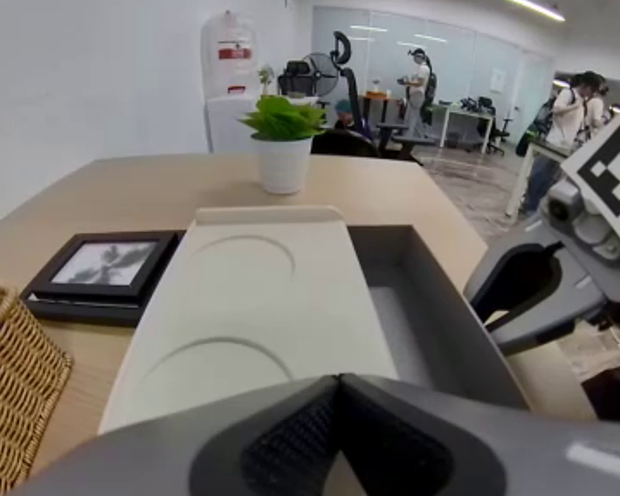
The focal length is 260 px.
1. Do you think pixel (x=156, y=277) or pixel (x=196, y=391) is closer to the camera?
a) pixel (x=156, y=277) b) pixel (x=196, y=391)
b
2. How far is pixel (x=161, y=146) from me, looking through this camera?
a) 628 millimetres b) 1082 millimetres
b
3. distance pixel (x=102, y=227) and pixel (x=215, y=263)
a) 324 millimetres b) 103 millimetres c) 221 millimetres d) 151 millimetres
a
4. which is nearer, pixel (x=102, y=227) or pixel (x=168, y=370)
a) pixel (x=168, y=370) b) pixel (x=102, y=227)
a
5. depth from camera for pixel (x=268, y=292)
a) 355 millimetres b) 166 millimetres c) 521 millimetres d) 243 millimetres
b
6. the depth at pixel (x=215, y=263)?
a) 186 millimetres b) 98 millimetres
a
